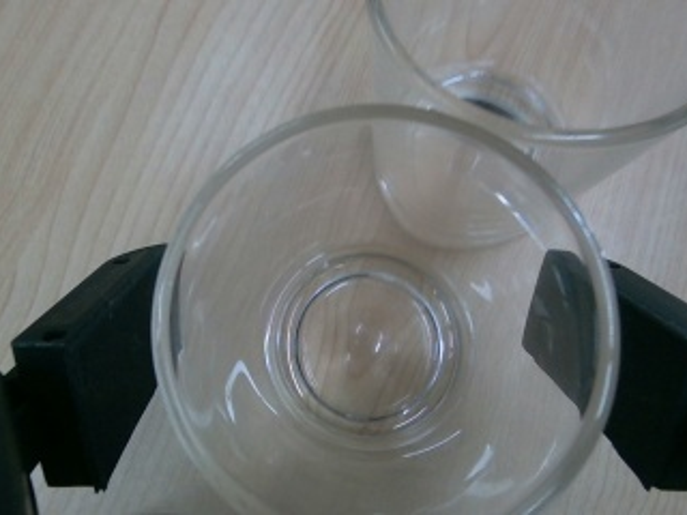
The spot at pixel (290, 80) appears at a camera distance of 7.1 in.
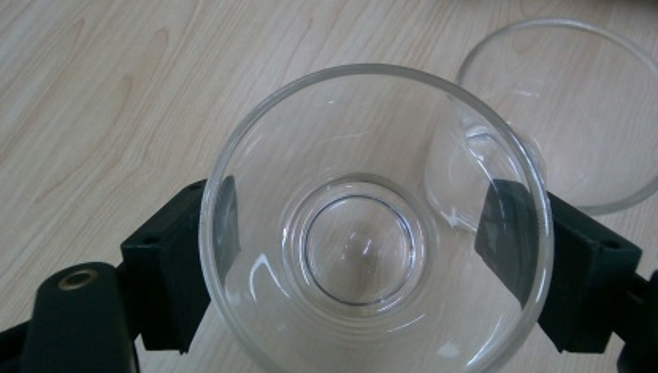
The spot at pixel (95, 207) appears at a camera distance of 8.2 in.
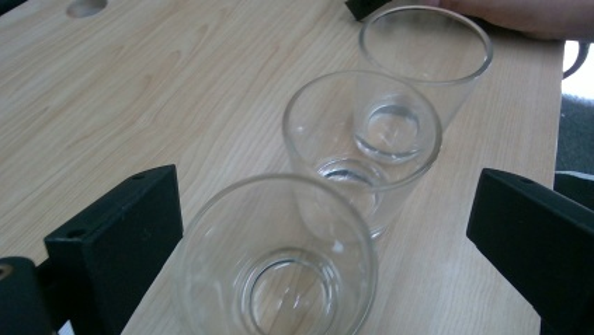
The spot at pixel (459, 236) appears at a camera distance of 7.7 in.
